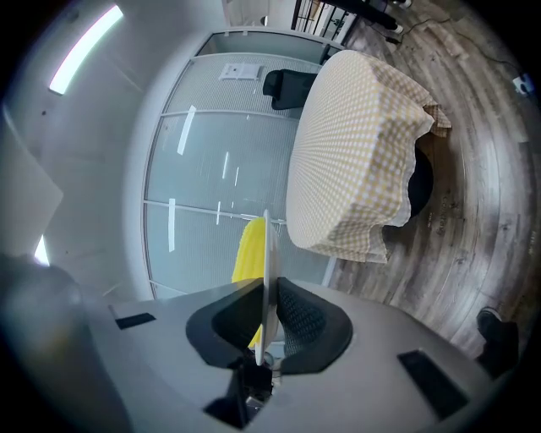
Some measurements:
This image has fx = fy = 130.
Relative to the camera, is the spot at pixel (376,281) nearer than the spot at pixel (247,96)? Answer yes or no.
yes

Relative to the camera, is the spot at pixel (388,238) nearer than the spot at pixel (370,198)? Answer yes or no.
no

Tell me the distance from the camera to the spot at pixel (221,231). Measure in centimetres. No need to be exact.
Around 124 cm.

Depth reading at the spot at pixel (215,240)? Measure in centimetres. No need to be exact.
Estimated at 125 cm.

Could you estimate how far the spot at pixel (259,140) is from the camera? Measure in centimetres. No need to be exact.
The depth is 116 cm.

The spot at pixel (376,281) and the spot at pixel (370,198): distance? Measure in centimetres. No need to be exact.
~98 cm

